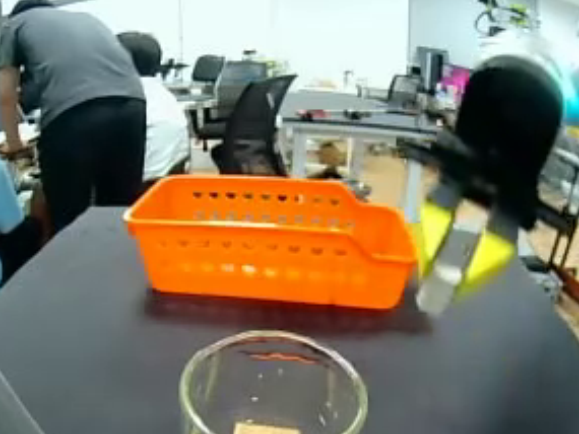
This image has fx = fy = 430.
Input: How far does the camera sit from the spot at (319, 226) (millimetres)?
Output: Depth: 540 mm.
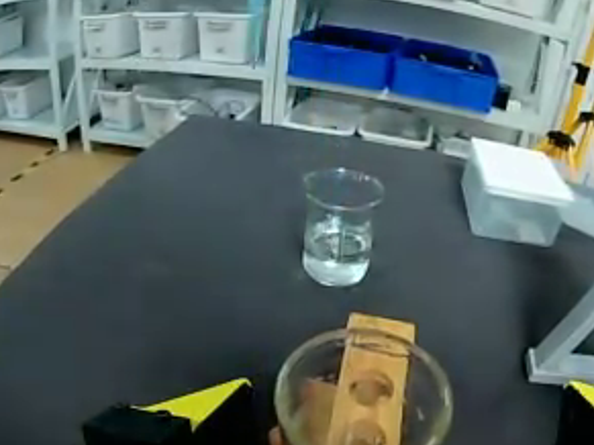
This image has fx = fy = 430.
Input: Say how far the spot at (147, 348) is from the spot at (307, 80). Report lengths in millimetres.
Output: ~1566 mm
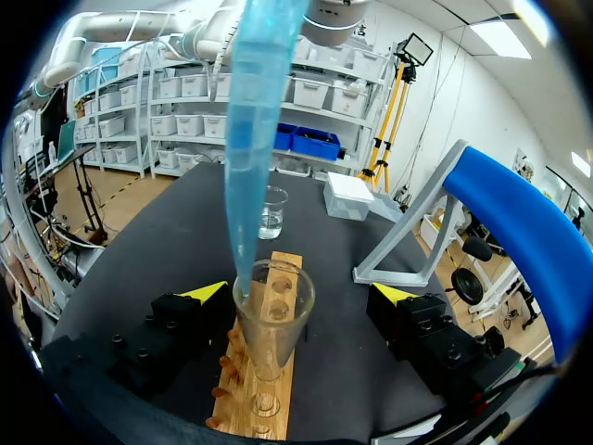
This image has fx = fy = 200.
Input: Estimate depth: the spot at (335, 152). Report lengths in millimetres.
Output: It's roughly 1615 mm from the lens.
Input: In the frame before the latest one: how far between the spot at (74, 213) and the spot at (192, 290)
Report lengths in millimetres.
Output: roughly 199 mm
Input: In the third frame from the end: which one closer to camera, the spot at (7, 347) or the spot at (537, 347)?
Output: The spot at (7, 347) sits closer.
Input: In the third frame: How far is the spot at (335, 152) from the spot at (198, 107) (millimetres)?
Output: Just about 1732 mm.
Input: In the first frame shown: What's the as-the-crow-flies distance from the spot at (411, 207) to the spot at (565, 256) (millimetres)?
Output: Roughly 1236 mm.
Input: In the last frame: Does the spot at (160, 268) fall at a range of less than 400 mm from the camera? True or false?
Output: True
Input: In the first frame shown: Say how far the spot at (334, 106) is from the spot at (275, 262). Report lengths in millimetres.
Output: 1785 mm or so.
